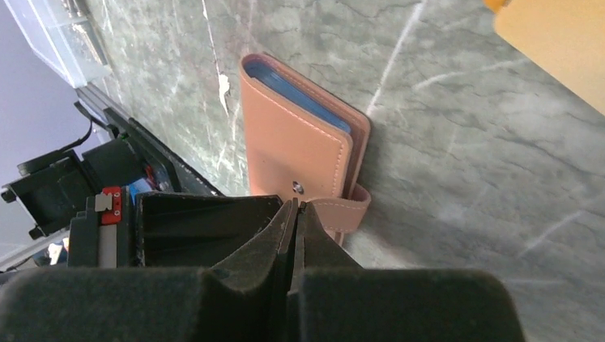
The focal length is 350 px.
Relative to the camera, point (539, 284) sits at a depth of 12.4 cm.
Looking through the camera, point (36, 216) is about 38.2 cm away.
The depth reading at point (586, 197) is 9.8 cm.
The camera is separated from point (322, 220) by 16.2 cm.
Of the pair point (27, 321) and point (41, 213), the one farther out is point (41, 213).
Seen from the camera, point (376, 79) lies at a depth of 13.4 cm.
